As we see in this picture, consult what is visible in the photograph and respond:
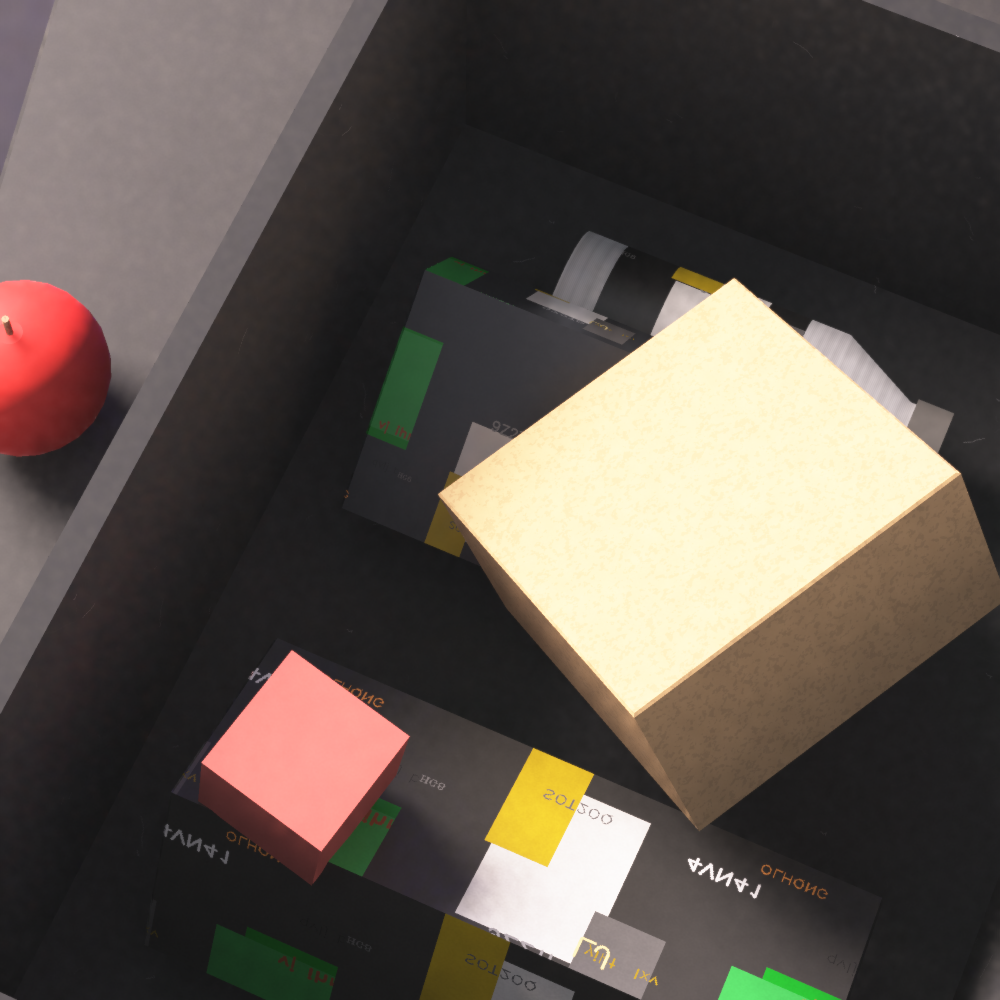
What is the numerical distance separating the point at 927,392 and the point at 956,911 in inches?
7.49

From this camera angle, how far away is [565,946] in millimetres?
762

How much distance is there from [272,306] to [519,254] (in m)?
0.165

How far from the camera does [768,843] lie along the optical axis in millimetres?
875

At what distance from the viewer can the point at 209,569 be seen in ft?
2.869

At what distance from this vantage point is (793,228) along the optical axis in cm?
94.5

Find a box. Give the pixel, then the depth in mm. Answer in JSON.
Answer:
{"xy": [726, 548], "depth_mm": 748}

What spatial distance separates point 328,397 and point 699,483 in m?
0.209

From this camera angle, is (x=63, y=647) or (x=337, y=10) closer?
(x=63, y=647)

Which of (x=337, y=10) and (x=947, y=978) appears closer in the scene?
(x=947, y=978)

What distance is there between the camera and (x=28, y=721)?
742 millimetres

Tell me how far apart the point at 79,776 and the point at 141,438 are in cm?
13.2

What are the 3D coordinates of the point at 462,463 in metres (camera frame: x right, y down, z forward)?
(-0.013, -0.012, 0.873)

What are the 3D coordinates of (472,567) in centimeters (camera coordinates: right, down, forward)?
(-1.0, 2.4, 91.1)

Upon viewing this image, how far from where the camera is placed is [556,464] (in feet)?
2.602

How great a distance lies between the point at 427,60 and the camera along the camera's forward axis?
0.883 m

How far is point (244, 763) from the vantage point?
737 mm

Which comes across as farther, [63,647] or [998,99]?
[998,99]
